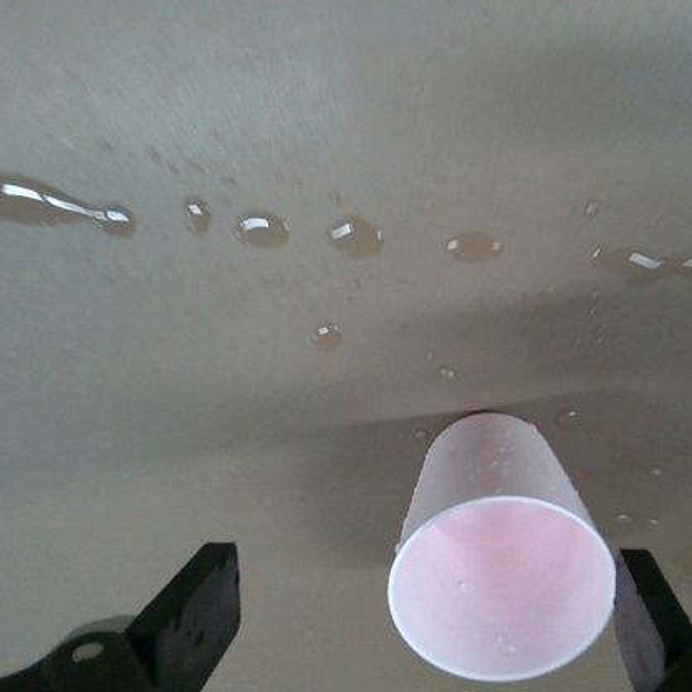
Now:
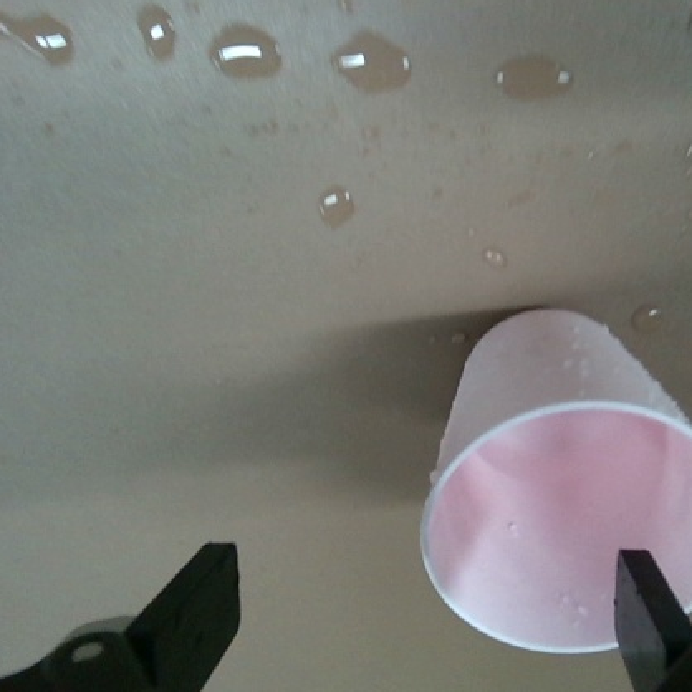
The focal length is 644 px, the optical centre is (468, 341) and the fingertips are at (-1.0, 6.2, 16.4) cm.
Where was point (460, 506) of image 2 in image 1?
[417, 567]
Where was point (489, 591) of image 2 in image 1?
[440, 632]
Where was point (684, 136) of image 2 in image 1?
[586, 286]
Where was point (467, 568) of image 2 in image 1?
[423, 615]
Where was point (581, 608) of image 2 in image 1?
[511, 647]
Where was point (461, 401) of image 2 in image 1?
[421, 486]
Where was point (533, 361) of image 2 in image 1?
[473, 461]
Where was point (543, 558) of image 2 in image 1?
[484, 608]
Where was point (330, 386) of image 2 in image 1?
[318, 470]
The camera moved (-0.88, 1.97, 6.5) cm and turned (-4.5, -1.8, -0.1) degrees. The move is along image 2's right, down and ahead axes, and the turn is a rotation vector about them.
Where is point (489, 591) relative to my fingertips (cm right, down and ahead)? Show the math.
In image 1: (440, 632)
Lens distortion: small
With the camera's turn undone = (440, 632) rotated by (4.5, 1.8, 0.1) degrees = (460, 573)
Parallax in x = 460 - 489 = -29 px
Pixels from centre = 460 - 468 = -8 px
Depth = (focal length * move right - pixels from centre * move ahead) / parallax = (644 * (-0.88) - (-8) * 6.5) / (-29) = (-566.72 - (-52)) / (-29) = -514.72 / (-29) = 17.7 cm
Right of the camera = (x - centre x) * depth / focal length = (489 - 468) * 17.7 / 644 = 0.6 cm
Down from the camera = (y - centre y) * depth / focal length = (591 - 341) * 17.7 / 644 = 6.9 cm
From the fingertips = (right, down, depth) - fingertips = (0.6, 6.9, 17.7) - (-1.0, 6.2, 16.4) = (1.6, 0.7, 1.3) cm
Between the fingers? maybe
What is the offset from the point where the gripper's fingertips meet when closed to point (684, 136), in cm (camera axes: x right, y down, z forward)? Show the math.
In image 1: (586, 286)
Lens distortion: small
With the camera's turn undone = (586, 286) rotated by (4.5, 1.8, 0.1) degrees = (608, 234)
Parallax in y = 234 - 136 = 98 px
Pixels from centre = 234 - 341 = -107 px
Depth = (focal length * move down - pixels from centre * move ahead) / parallax = (644 * 1.97 - (-107) * 6.5) / 98 = (1268.68 - (-695.5)) / 98 = 1964.18 / 98 = 20.0 cm
Right of the camera = (x - centre x) * depth / focal length = (684 - 468) * 20.0 / 644 = 6.7 cm
Down from the camera = (y - centre y) * depth / focal length = (136 - 341) * 20.0 / 644 = -6.4 cm
From the fingertips = (right, down, depth) - fingertips = (6.7, -6.4, 20.0) - (-1.0, 6.2, 16.4) = (7.7, -12.6, 3.6) cm
Between the fingers? no
